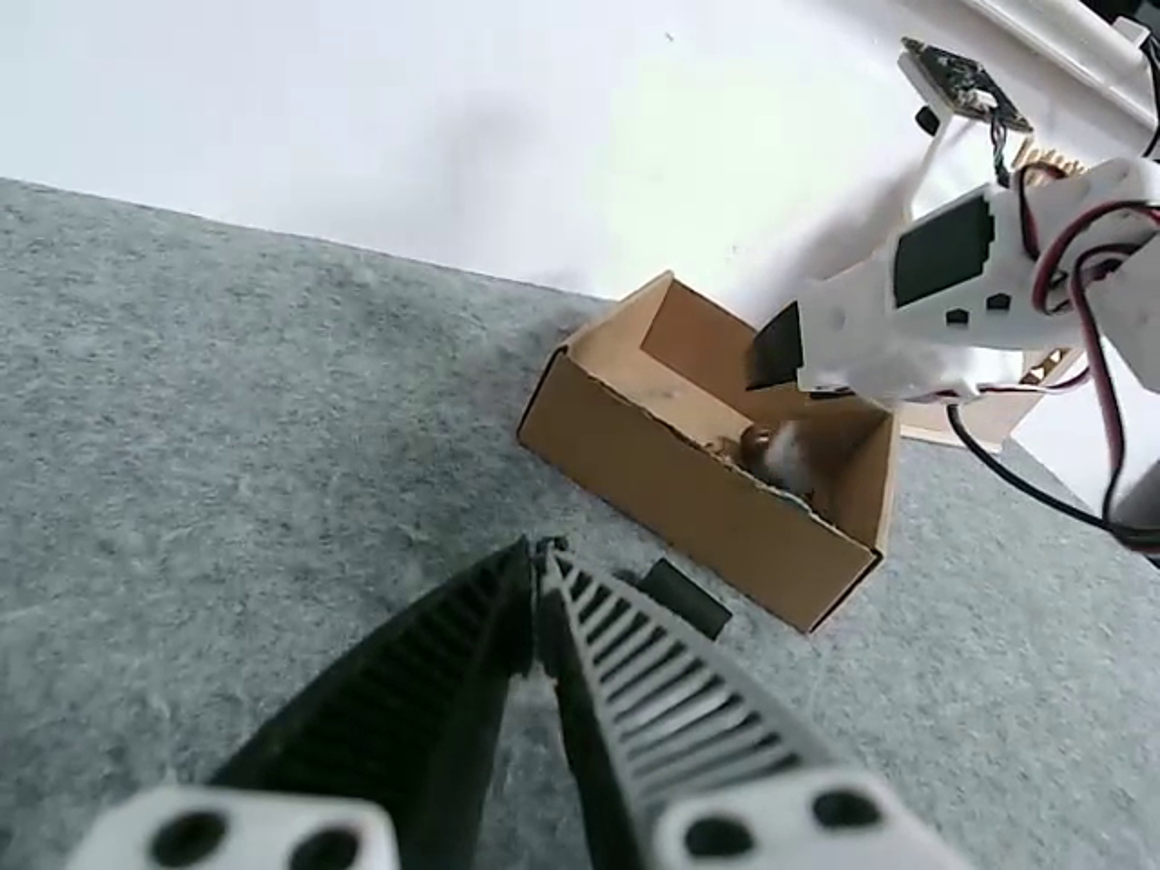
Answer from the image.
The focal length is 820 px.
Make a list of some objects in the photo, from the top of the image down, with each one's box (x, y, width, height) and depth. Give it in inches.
- cardboard box: [518, 274, 381, 359]; 13.2 in
- brown round object: [740, 424, 34, 45]; 16.4 in

